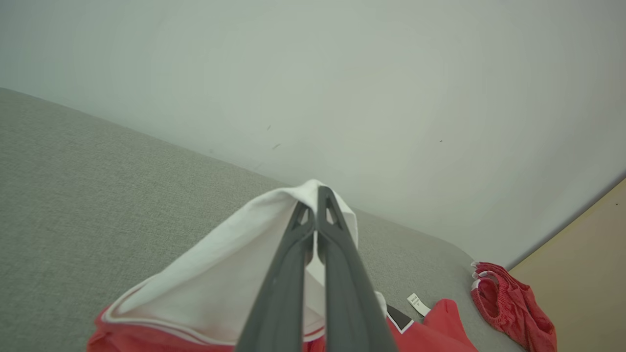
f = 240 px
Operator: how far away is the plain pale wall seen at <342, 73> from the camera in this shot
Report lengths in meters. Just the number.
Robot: 0.446
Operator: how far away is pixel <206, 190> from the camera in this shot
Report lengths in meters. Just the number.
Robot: 0.288
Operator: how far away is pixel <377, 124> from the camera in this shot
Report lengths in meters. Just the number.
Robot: 0.522
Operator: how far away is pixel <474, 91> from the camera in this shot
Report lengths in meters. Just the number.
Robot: 0.529
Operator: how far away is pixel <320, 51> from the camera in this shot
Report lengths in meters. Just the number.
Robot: 0.418
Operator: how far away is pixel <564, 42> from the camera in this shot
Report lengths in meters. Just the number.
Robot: 0.503
